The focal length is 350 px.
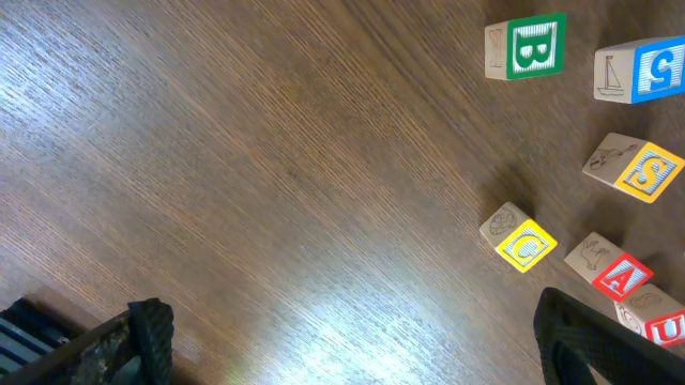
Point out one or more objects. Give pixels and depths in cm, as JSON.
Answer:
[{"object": "cube", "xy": [623, 279], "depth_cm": 23.2}]

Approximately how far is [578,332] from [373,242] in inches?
7.34

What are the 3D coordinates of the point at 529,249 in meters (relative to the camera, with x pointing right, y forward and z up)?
(0.121, 0.224, -0.037)

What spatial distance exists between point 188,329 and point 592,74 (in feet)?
1.14

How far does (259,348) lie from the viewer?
11.51 inches

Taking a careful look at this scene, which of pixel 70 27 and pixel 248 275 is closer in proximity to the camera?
pixel 70 27

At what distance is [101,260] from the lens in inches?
10.32

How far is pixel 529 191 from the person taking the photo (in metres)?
0.24

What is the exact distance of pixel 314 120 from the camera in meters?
0.23

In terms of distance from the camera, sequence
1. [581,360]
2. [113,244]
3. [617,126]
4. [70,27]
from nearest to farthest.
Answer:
[581,360], [70,27], [617,126], [113,244]

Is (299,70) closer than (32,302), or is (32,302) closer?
(299,70)

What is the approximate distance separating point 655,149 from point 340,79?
0.19m

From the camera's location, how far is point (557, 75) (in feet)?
0.70

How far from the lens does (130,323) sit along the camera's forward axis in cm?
7.7

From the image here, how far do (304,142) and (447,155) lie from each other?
0.10 metres

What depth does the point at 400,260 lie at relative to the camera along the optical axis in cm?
26.2

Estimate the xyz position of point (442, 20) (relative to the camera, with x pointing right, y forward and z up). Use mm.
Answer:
(59, 204, 102)

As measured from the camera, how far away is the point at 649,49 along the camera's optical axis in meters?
0.18
